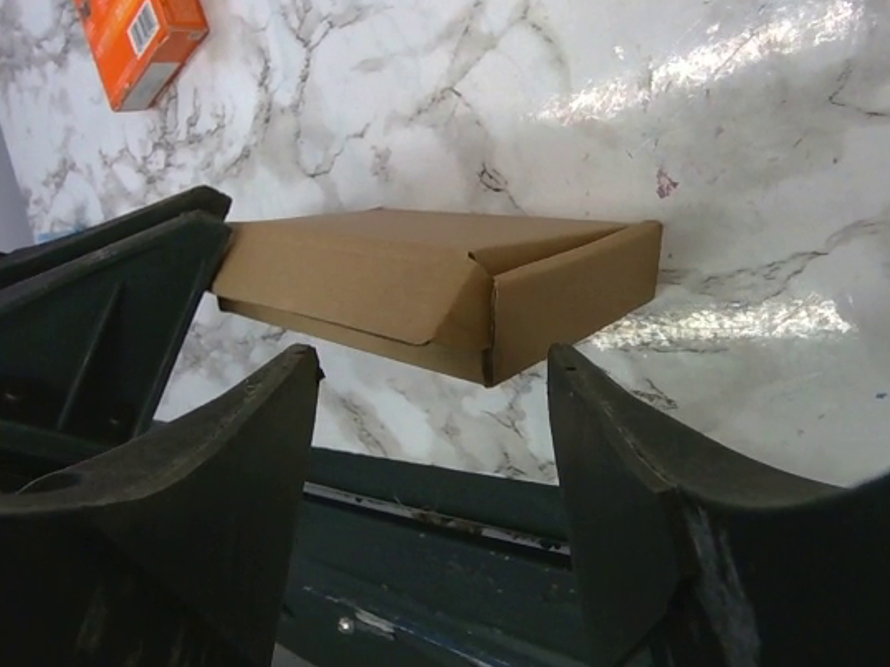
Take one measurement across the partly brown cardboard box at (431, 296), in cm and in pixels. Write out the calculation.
Physical span ≈ 13.1 cm
Edge pixels: (212, 287), (635, 306)
Span in pixels = sqrt((635 - 212)^2 + (306 - 287)^2) = 423 px
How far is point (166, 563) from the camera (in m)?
0.073
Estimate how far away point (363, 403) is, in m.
0.334
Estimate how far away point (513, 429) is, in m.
0.266
